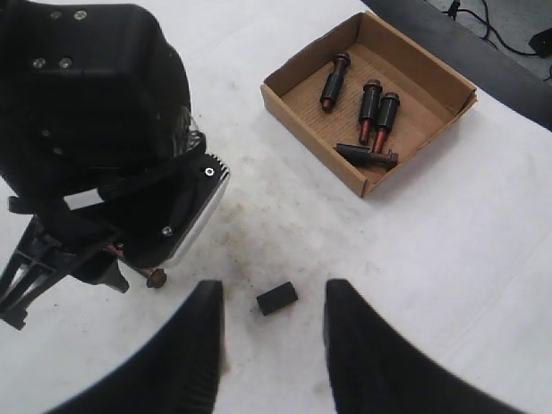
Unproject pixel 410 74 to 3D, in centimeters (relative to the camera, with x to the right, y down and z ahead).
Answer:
(14.7, -14.5, 47.5)

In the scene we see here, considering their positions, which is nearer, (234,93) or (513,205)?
(513,205)

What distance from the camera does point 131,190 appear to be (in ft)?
0.700

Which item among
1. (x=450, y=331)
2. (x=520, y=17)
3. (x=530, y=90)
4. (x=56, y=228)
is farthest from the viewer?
(x=520, y=17)

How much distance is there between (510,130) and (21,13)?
0.442m

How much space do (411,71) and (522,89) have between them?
0.120 meters

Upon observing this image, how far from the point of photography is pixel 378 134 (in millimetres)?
447

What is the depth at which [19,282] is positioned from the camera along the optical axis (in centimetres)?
25.4

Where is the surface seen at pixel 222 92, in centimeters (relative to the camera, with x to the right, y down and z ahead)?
(-6.1, -13.0, 49.0)

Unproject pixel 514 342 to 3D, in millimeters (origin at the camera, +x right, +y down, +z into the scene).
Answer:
(201, 114, 378)

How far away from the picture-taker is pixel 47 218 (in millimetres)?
245

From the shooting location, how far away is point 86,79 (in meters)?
0.165

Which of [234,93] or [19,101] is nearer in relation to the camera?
[19,101]

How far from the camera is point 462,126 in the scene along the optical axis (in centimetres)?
45.8

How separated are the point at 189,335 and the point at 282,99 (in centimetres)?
42.1

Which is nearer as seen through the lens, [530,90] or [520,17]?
[530,90]

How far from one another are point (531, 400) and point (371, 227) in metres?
0.187

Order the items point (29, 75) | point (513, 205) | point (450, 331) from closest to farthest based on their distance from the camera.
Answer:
1. point (29, 75)
2. point (450, 331)
3. point (513, 205)

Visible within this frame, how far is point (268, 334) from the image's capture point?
39.0cm

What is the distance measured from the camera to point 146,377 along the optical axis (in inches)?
2.85

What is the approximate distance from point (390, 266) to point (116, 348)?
0.838 ft

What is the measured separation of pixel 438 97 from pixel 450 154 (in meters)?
0.065

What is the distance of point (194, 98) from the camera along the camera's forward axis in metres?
0.489
